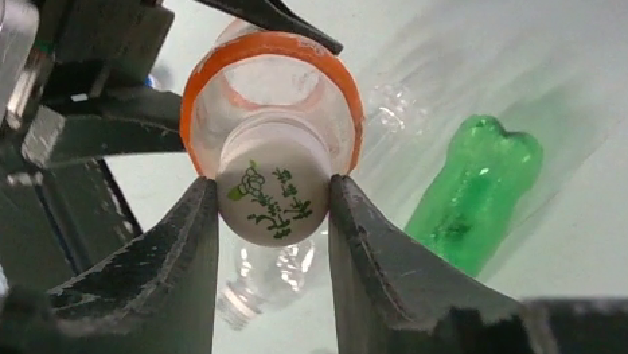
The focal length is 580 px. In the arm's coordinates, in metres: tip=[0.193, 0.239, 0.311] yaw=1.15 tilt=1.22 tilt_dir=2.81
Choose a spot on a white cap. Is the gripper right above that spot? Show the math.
White cap: at (273, 177)
Going straight down, the gripper lands at: (273, 186)
Gap right in the image ≈ 0.004 m
Gap up in the image ≈ -0.001 m
Image right, in the arm's axes = (cos(yaw), sin(yaw)) = (cos(1.15), sin(1.15)) = (0.408, 0.913)
Image up, in the arm's axes = (-sin(yaw), cos(yaw)) = (-0.913, 0.408)
Move = gap right * image right + gap up * image up = 0.004 * (0.408, 0.913) + (-0.001) * (-0.913, 0.408) = (0.003, 0.003) m
Goal = tip + move = (0.193, 0.239) + (0.003, 0.003) = (0.196, 0.242) m
Length of the move = sqrt(0.003^2 + 0.003^2) = 0.004 m
Lined up (within 0.02 m)? 0.004 < 0.02, so yes
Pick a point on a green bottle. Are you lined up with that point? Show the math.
Green bottle: at (479, 186)
Going straight down, the gripper lands at: (273, 186)
Gap right in the image ≈ 0.072 m
Gap up in the image ≈ 0.047 m
Image right, in the arm's axes = (cos(yaw), sin(yaw)) = (cos(1.15), sin(1.15)) = (0.408, 0.913)
Image up, in the arm's axes = (-sin(yaw), cos(yaw)) = (-0.913, 0.408)
Move = gap right * image right + gap up * image up = 0.072 * (0.408, 0.913) + 0.047 * (-0.913, 0.408) = (-0.014, 0.085) m
Goal = tip + move = (0.193, 0.239) + (-0.014, 0.085) = (0.179, 0.324) m
Length of the move = sqrt((-0.014)^2 + 0.085^2) = 0.086 m
Lined up (within 0.02 m)? 0.086 >= 0.02, so no
